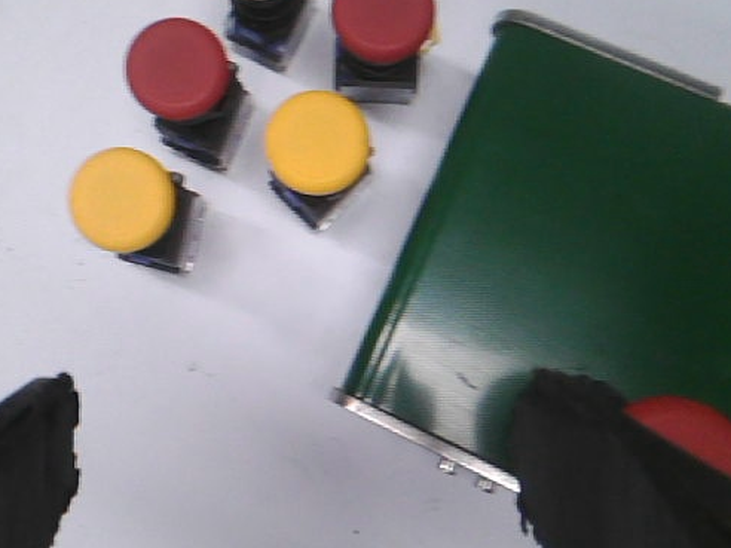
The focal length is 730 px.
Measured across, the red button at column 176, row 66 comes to 3.6 centimeters.
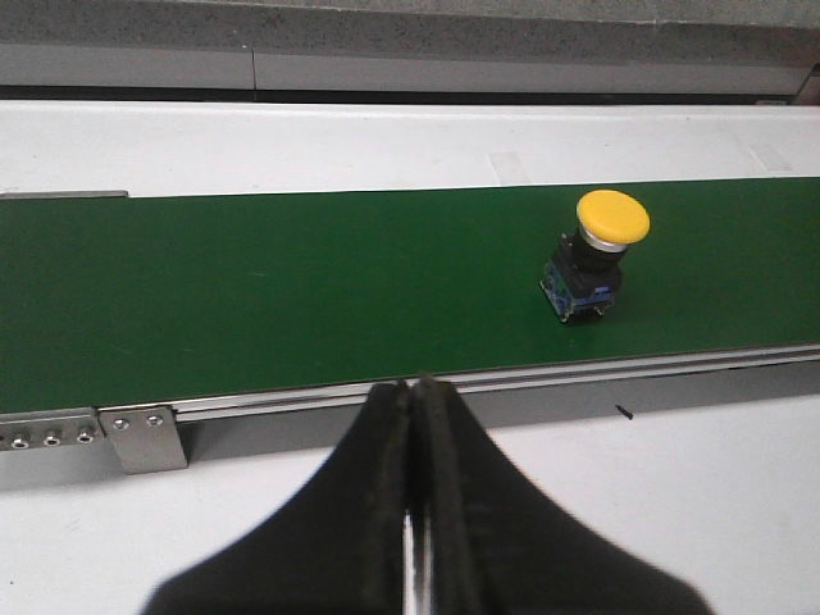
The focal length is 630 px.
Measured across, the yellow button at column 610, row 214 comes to 3.5 centimeters.
